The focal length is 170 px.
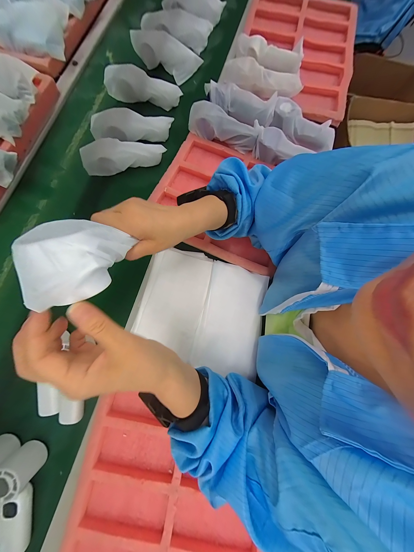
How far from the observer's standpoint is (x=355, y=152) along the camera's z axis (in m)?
0.209

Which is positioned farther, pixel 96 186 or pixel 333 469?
pixel 96 186

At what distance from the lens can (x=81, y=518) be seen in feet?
0.952

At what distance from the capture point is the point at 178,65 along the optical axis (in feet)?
1.646

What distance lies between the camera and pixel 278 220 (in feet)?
0.879

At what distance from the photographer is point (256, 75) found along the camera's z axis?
1.461 feet

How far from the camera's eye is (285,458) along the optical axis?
0.175 metres

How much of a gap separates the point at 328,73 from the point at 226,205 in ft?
2.028

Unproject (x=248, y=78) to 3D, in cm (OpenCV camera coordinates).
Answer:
(10.7, -51.1, 45.2)

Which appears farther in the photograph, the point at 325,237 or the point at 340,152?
the point at 340,152

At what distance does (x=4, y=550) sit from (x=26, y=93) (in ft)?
3.023

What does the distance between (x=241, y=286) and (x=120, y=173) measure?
425mm

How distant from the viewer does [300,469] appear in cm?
16.4

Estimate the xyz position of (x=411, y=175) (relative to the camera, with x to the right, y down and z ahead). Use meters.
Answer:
(0.180, -0.089, 0.154)

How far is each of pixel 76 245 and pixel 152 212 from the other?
4.10 inches

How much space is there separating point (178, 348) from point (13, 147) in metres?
0.628

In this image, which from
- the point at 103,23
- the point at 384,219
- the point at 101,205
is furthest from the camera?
the point at 103,23

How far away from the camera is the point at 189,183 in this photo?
438 mm

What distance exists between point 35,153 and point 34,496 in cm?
76.2

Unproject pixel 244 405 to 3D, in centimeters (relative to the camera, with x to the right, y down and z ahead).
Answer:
(5.5, 19.1, 25.7)

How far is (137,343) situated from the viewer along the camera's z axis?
0.171 metres

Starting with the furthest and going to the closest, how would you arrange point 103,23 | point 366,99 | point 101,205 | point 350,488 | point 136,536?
point 366,99, point 103,23, point 101,205, point 136,536, point 350,488
